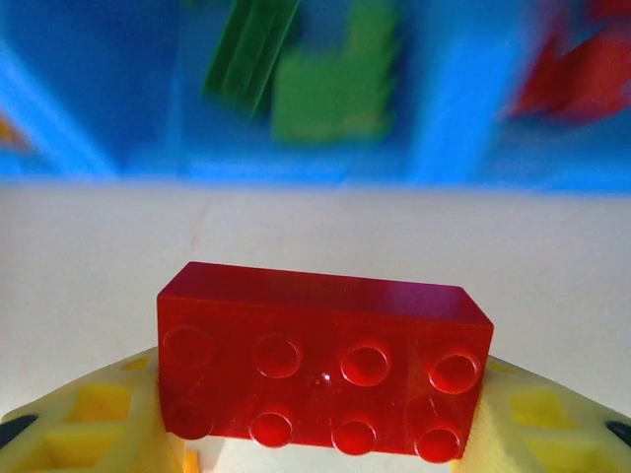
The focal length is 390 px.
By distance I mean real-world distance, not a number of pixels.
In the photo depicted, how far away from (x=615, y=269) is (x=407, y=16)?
17.1 centimetres

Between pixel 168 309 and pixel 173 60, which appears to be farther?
pixel 173 60

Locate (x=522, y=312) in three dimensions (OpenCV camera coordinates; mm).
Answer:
(116, 42, 214)

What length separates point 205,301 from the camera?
7.0 cm

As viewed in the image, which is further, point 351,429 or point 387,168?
point 387,168

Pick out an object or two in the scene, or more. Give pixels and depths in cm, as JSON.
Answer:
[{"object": "long red brick", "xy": [325, 334], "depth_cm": 7.0}]

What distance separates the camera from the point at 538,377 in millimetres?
79

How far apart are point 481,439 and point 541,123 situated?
0.555 ft

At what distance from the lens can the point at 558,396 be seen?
7.1cm

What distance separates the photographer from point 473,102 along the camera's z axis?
12.4cm

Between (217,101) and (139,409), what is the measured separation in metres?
0.185

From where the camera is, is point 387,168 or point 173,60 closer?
point 387,168

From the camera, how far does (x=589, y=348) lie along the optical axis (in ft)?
0.691

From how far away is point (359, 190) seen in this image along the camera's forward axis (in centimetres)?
21.9

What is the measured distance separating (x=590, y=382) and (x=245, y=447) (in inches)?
8.03

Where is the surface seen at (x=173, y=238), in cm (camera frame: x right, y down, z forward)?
(-8.5, 0.1, 23.5)

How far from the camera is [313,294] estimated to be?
0.243ft

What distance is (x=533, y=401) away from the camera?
7.2cm
